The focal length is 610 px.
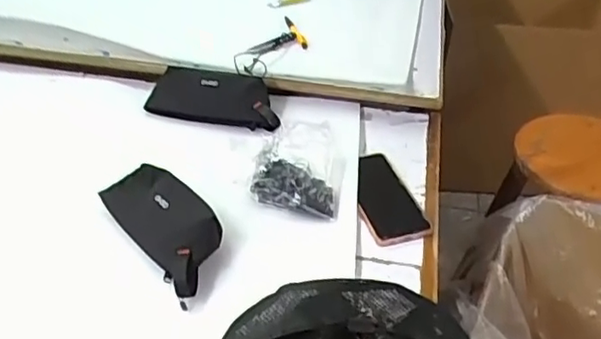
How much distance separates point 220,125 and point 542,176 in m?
0.628

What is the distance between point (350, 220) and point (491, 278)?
29.8cm

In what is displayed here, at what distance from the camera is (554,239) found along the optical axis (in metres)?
1.043

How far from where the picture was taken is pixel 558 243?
1.047 m

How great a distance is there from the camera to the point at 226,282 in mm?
699

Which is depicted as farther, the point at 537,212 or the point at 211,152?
the point at 537,212

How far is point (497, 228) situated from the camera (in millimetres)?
1172

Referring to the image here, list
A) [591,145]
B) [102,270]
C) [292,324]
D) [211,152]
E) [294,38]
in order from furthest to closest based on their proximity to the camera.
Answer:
[591,145] → [294,38] → [211,152] → [102,270] → [292,324]

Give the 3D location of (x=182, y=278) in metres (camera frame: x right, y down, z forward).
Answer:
(-0.126, 0.116, 0.655)

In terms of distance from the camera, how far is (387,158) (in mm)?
856

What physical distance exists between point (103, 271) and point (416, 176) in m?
0.422

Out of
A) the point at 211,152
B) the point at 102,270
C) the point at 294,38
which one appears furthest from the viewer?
the point at 294,38

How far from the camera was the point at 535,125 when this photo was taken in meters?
1.219

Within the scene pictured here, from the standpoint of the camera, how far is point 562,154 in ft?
3.734

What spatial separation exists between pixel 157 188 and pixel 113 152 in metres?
0.226

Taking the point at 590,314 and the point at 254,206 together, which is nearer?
the point at 254,206

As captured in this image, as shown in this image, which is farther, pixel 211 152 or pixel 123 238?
pixel 211 152

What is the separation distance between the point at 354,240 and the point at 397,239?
0.053 meters

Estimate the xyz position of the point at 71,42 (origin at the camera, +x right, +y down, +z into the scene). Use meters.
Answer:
(-0.383, -0.213, 1.027)

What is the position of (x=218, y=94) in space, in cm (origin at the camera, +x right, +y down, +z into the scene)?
(-12.0, -11.0, 89.8)

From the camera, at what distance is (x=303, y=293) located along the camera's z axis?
63.2cm

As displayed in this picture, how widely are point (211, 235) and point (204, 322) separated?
92 millimetres

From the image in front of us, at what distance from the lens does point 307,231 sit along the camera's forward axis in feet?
2.518
